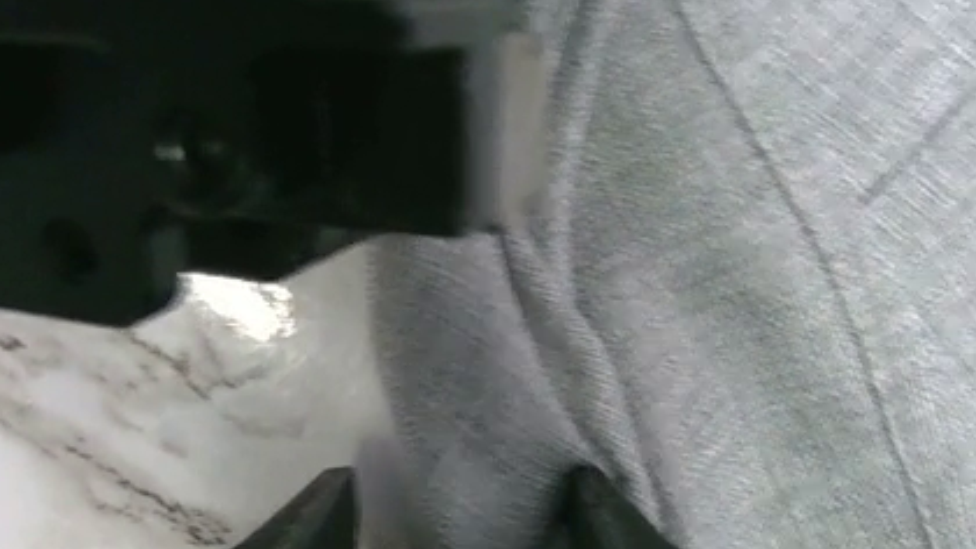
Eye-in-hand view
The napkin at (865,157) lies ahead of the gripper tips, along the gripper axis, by 0.038 m.
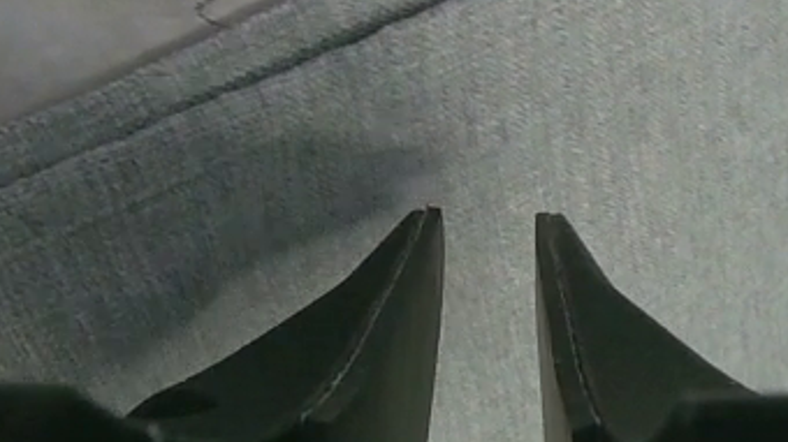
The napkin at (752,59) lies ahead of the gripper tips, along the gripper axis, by 0.059 m.
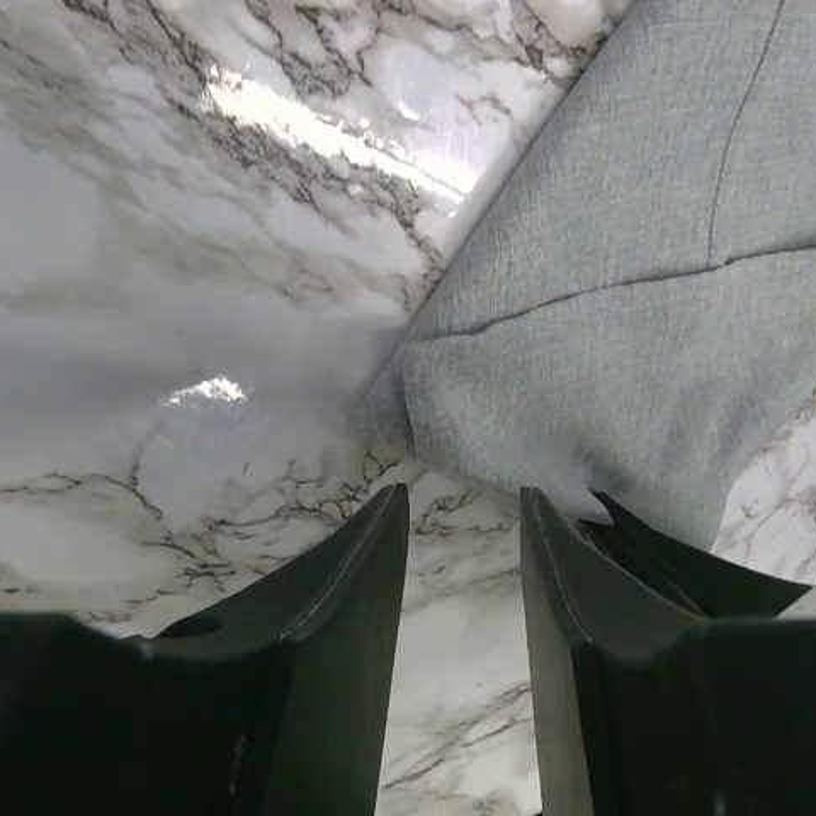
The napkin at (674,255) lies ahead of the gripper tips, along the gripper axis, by 0.131 m.
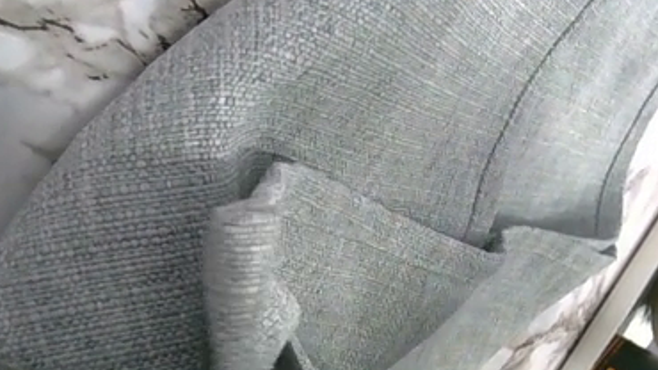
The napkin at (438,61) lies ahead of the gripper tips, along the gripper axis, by 0.050 m.
